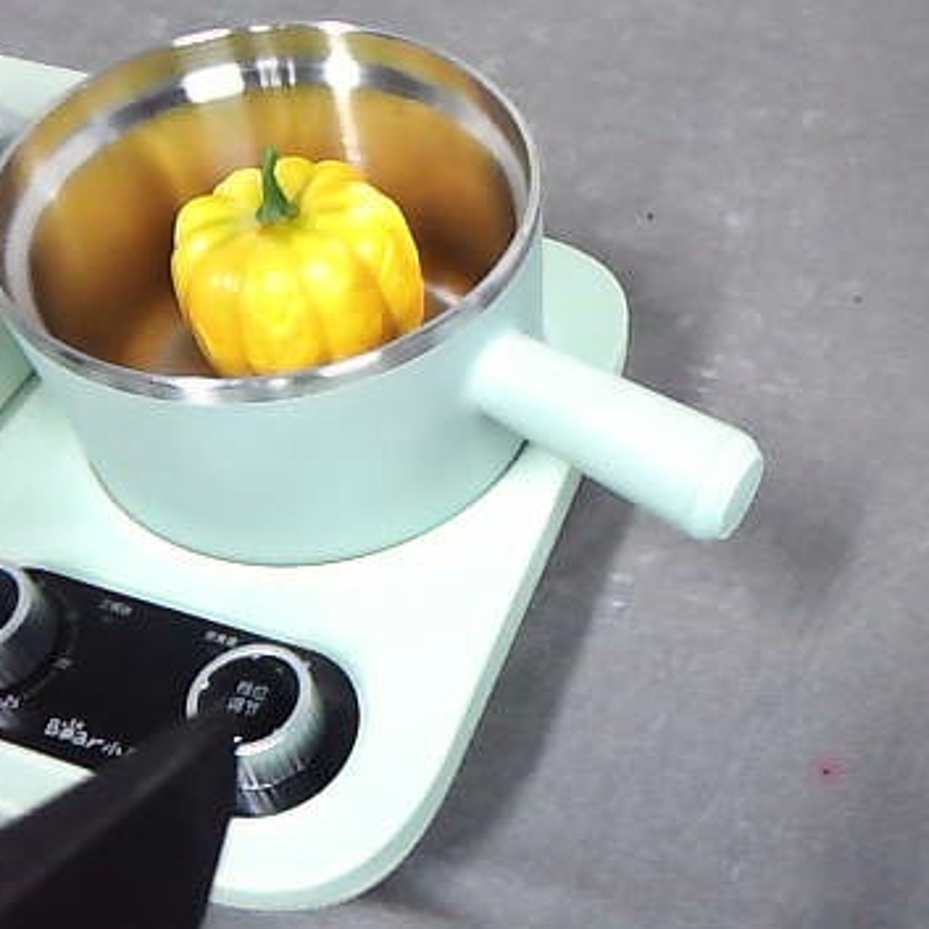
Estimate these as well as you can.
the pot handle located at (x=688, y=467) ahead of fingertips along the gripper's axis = 18 centimeters
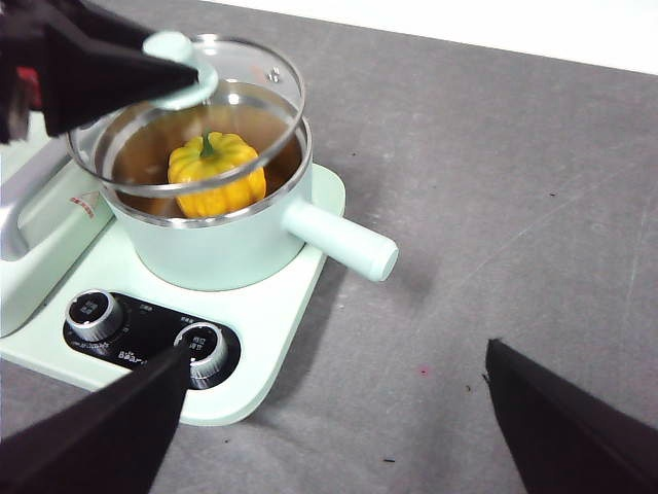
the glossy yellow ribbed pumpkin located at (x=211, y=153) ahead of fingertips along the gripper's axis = 28 centimeters
